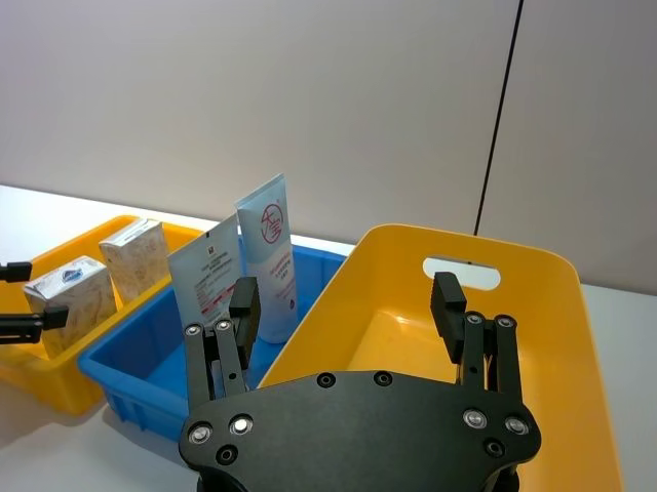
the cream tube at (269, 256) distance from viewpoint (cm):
38.3
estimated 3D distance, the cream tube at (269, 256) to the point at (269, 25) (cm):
29.6
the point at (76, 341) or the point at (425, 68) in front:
point at (76, 341)
